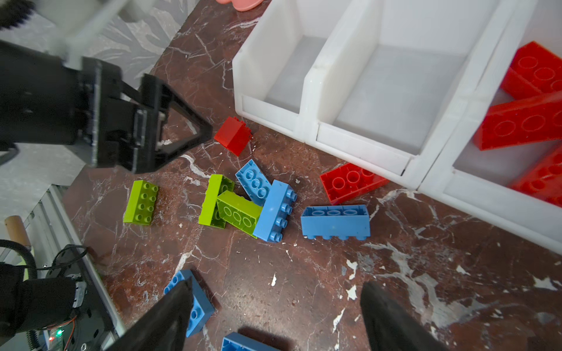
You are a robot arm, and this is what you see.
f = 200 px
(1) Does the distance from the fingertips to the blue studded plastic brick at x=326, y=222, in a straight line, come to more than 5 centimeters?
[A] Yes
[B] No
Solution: [A]
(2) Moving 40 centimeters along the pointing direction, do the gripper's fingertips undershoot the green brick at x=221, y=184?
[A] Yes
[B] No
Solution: [B]
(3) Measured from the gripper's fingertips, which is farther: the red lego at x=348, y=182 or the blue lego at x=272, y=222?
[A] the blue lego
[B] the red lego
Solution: [B]
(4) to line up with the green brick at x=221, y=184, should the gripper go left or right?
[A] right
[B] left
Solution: [B]
